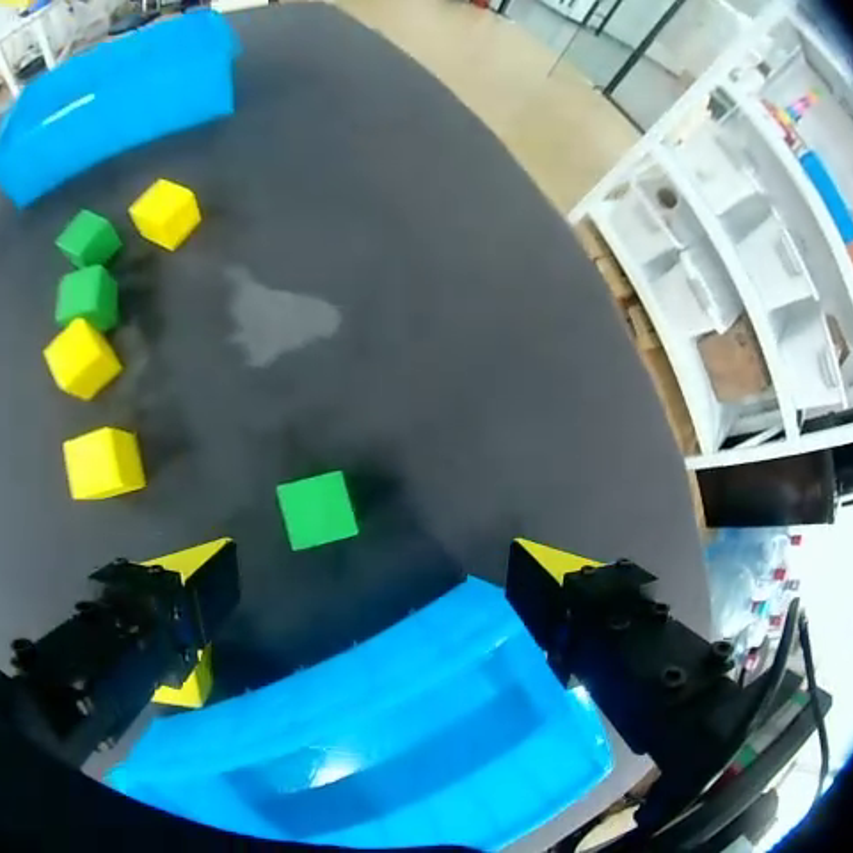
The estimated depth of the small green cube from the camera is 0.150 m.
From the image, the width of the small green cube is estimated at 0.030 m.
